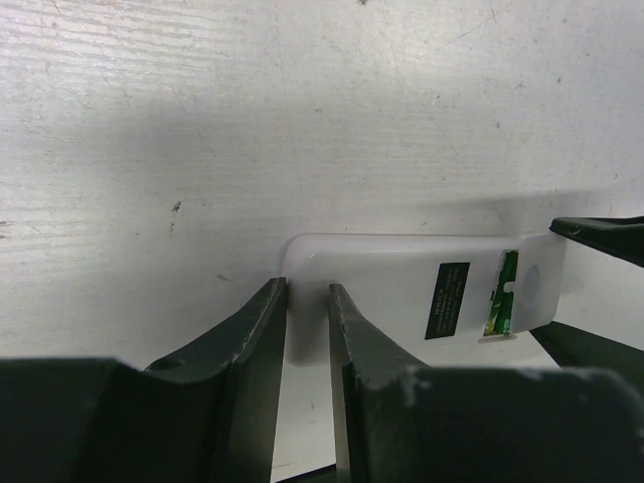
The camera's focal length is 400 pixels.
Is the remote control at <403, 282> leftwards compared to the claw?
No.

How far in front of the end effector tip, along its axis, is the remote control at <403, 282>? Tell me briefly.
The approach-axis offset between the TCP and the remote control at <403, 282> is 12 millimetres.

